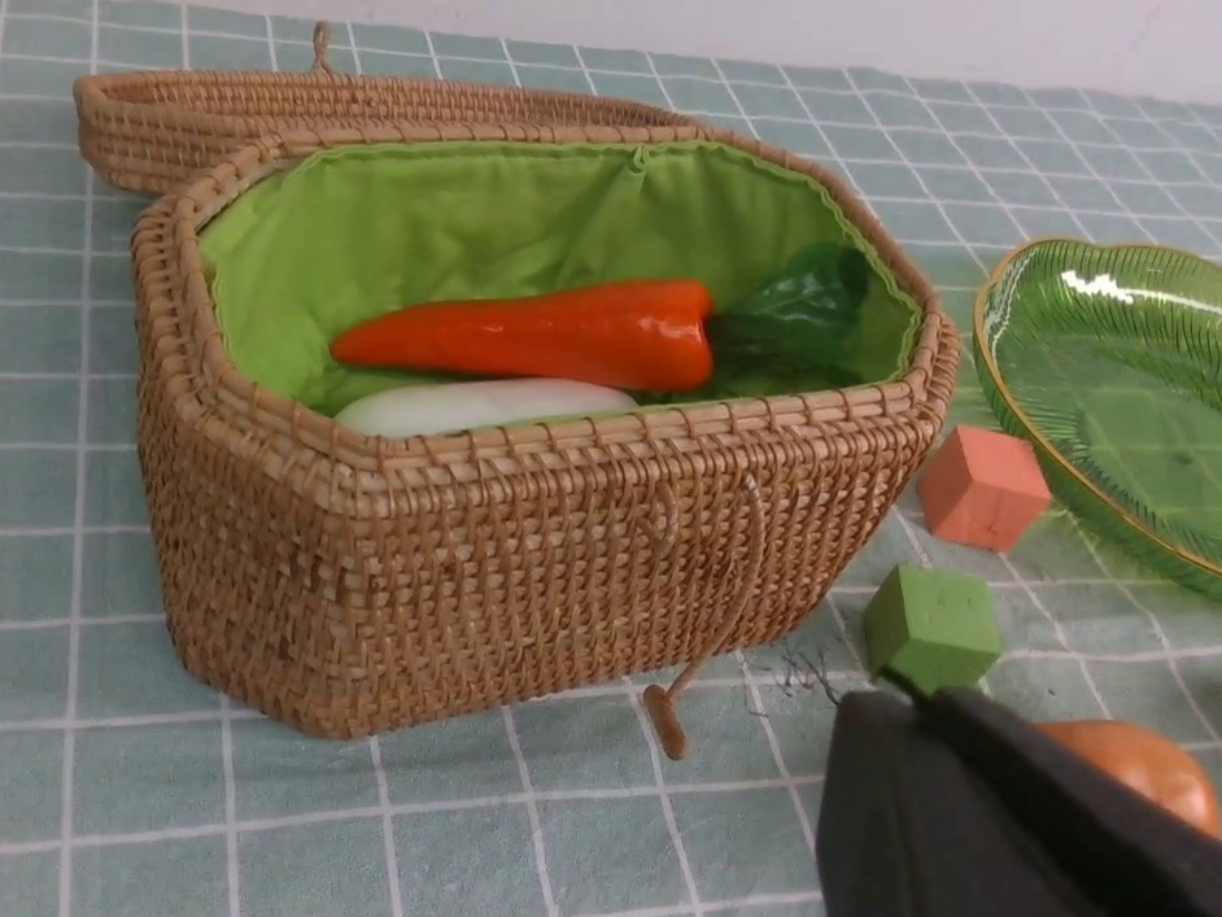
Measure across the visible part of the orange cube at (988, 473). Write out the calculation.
Real span ≈ 4.9 cm
Edges: (972, 545), (998, 432)
Span in pixels = √((998 − 972)² + (545 − 432)²) = 116 px
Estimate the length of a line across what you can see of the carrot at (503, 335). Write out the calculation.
Real span ≈ 13.7 cm
Edges: (340, 335), (708, 335)
Span in pixels = 708 − 340 = 368 px
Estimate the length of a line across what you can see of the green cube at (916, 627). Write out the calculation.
Real span ≈ 4.9 cm
Edges: (864, 618), (999, 642)
Span in pixels = √((999 − 864)² + (642 − 618)²) = 137 px
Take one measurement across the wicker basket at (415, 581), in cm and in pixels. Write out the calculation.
Real span ≈ 20.0 cm
Edges: (512, 126), (587, 683)
Span in pixels = √((587 − 512)² + (683 − 126)²) = 562 px
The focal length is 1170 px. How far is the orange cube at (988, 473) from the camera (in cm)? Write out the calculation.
Depth = focal length × real span / span in pixels = 1170 × 4.9 / 116 = 49.4 cm
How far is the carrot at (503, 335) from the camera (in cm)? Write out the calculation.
Depth = focal length × real span / span in pixels = 1170 × 13.7 / 368 = 43.6 cm
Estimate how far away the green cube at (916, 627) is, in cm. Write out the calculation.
Depth = focal length × real span / span in pixels = 1170 × 4.9 / 137 = 41.8 cm
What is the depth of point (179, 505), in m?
0.346
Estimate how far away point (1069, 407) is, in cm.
59.4
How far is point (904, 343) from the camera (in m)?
0.399
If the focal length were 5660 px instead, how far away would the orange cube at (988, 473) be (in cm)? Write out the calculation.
Depth = focal length × real span / span in pixels = 5660 × 4.9 / 116 = 239.1 cm
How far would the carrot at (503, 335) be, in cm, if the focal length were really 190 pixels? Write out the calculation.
Depth = focal length × real span / span in pixels = 190 × 13.7 / 368 = 7.1 cm
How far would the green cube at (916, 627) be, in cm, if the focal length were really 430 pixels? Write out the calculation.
Depth = focal length × real span / span in pixels = 430 × 4.9 / 137 = 15.4 cm
